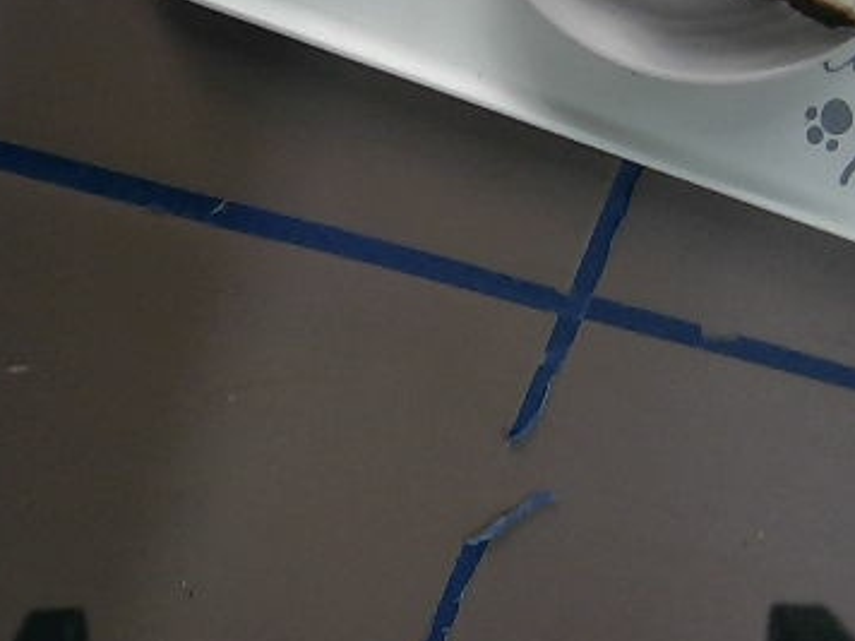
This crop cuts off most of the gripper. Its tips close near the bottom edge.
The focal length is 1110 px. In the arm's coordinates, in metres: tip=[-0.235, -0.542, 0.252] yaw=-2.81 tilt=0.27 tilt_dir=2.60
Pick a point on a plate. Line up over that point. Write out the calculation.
Plate: pixel (656, 18)
Going straight down, the gripper lands at: (240, 185)
Gap right in the picture ≈ 0.150 m
Gap up in the picture ≈ 0.056 m
Picture right, in the arm's axes = (cos(yaw), sin(yaw)) = (cos(-2.81), sin(-2.81)) = (-0.946, -0.326)
Picture up, in the arm's axes = (-sin(yaw), cos(yaw)) = (0.326, -0.946)
Move = gap right · picture right + gap up · picture up = 0.150 · (-0.946, -0.326) + 0.056 · (0.326, -0.946) = (-0.124, -0.102) m
Target = tip + move = (-0.235, -0.542) + (-0.124, -0.102) = (-0.359, -0.644) m
Length of the move = √((-0.124)² + (-0.102)²) = 0.161 m
Lined up before moving (within 0.02 m)? 0.161 ≥ 0.02, so no
